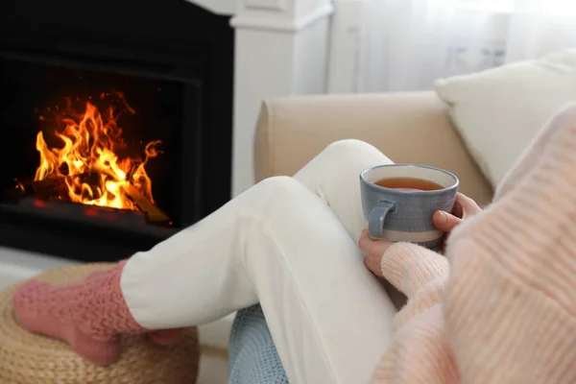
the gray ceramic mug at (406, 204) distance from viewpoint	4ft
